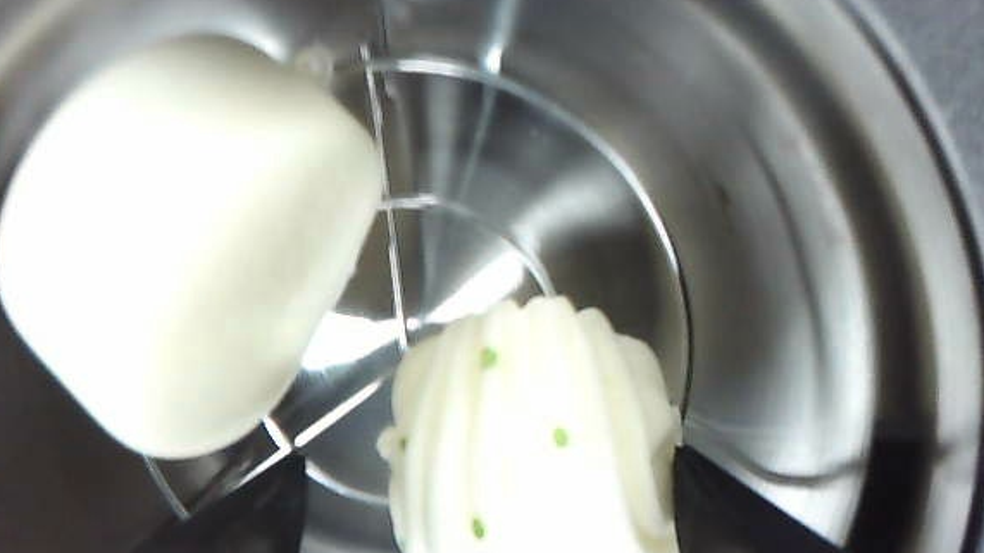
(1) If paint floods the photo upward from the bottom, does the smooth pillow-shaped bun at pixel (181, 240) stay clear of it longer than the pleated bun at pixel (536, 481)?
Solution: yes
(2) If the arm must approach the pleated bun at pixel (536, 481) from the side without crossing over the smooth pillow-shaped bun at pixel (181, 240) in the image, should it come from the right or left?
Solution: right
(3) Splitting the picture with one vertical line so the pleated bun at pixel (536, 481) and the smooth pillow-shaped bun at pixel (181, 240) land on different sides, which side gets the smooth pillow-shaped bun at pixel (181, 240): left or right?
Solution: left
